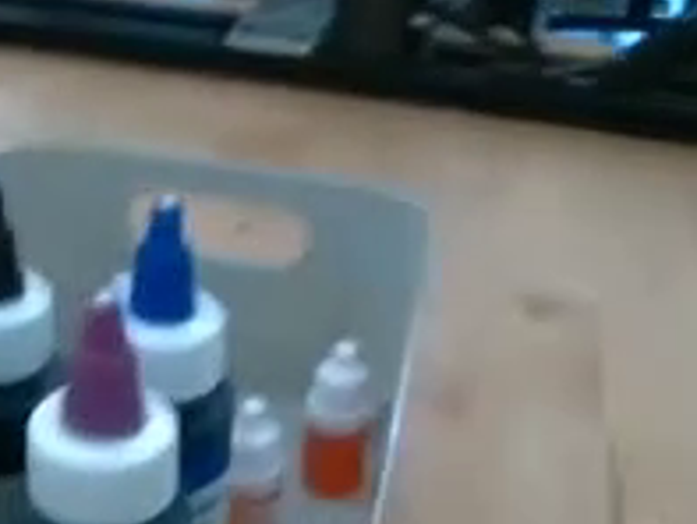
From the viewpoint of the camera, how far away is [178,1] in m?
0.761

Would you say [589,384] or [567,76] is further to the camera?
[567,76]

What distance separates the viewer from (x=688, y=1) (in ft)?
2.479

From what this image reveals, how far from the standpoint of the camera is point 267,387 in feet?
1.257

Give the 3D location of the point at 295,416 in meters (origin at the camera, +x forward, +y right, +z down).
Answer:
(0.379, -0.018, 0.051)

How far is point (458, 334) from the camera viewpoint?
0.449 metres

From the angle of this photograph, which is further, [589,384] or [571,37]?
[571,37]

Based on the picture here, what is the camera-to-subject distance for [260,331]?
14.81 inches

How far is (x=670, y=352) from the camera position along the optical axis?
45.2 centimetres

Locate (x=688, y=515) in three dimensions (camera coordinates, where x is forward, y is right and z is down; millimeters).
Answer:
(364, 104, 79)

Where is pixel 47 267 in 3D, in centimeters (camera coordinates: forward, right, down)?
(36.9, -9.9, 0.2)

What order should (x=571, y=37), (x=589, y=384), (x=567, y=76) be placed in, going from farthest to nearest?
(x=571, y=37)
(x=567, y=76)
(x=589, y=384)

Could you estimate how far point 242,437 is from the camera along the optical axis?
297 mm

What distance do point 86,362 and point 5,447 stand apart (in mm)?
52

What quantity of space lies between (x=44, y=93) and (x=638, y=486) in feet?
1.329

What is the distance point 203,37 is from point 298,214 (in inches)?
14.11

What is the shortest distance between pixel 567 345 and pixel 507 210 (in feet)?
0.403

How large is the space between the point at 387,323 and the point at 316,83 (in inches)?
13.70

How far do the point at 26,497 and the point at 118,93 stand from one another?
46.9 cm

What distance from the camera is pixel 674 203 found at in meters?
0.587

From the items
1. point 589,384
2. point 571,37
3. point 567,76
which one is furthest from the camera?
point 571,37

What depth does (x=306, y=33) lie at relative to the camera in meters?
0.695
